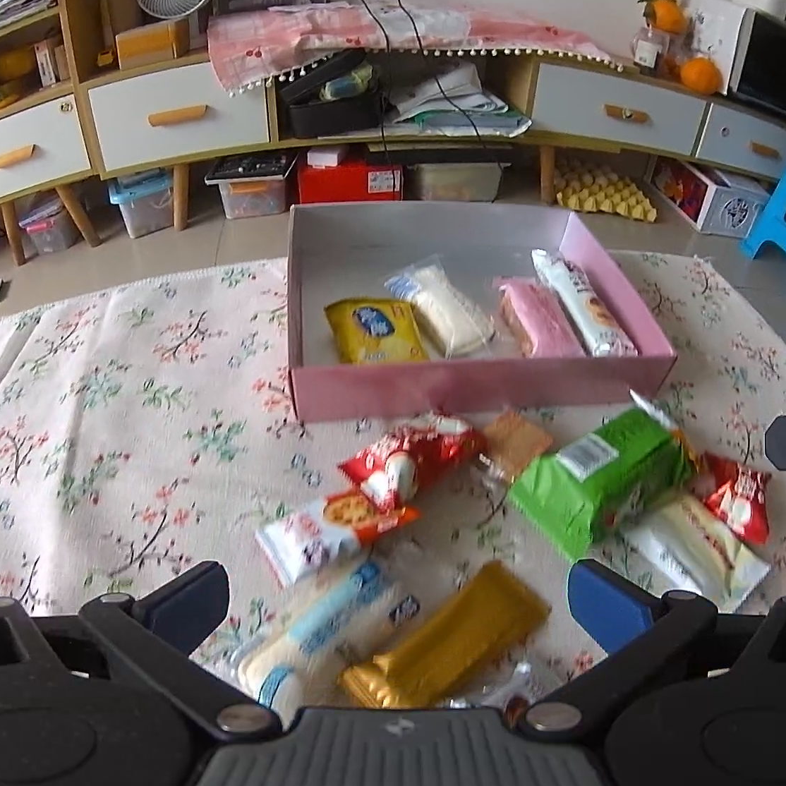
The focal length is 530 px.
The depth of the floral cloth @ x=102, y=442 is 29.3 cm.
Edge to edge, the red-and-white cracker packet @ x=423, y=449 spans 3.5 cm.
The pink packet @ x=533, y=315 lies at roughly 34.3 cm from the camera.
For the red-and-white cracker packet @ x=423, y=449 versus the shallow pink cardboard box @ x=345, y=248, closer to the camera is the red-and-white cracker packet.
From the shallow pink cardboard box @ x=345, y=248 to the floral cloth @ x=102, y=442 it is 25.2 cm.
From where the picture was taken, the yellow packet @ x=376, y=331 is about 32.7 cm away.
